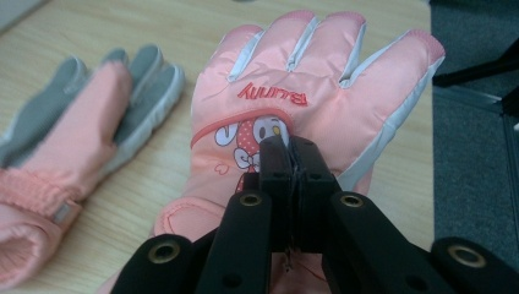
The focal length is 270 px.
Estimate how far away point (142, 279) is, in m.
0.05
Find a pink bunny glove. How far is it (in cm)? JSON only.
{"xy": [285, 83], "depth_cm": 13.6}
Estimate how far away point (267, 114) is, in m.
0.13
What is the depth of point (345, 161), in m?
0.12
